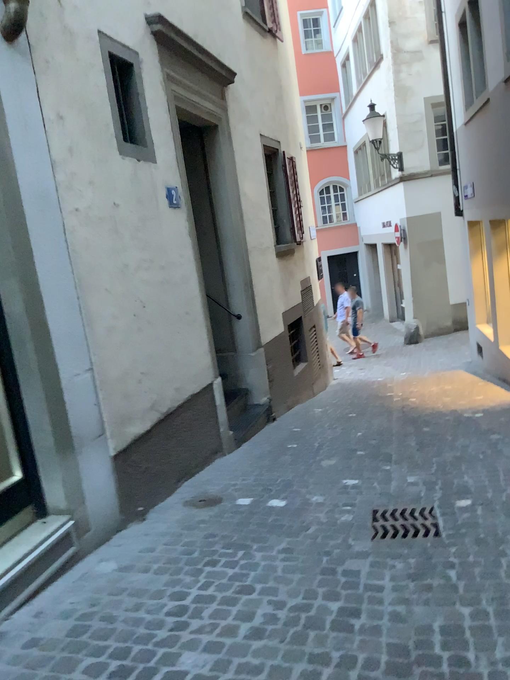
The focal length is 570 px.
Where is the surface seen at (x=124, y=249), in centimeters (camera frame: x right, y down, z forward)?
(-84, -54, 369)

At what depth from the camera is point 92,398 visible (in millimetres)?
3203

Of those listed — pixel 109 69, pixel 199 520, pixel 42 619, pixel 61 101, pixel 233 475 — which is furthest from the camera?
pixel 233 475

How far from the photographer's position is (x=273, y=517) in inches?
134

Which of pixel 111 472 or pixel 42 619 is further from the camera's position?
pixel 111 472

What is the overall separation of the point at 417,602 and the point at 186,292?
2.91 metres

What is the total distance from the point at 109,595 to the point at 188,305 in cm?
249

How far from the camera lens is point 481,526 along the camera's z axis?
3.09 meters

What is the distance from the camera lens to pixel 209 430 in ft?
15.5

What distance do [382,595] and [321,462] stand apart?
6.85ft

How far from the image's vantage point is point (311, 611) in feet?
7.72

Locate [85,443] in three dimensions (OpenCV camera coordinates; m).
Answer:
(-0.93, 0.61, 3.10)

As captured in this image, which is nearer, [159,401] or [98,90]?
[98,90]

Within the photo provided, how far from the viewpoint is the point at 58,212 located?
3.05 meters

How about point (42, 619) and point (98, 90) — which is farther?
point (98, 90)

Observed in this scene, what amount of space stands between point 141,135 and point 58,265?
60.3 inches

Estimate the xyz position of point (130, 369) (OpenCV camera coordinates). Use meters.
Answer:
(-0.80, 0.24, 3.66)

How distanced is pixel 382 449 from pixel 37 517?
9.53 feet

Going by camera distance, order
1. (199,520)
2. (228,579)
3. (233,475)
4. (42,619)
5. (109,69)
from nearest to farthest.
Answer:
1. (42,619)
2. (228,579)
3. (199,520)
4. (109,69)
5. (233,475)

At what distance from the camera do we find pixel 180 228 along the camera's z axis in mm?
4543

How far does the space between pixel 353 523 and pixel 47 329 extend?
6.62 ft

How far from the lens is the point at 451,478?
3920 mm

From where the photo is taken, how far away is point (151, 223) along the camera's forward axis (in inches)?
160
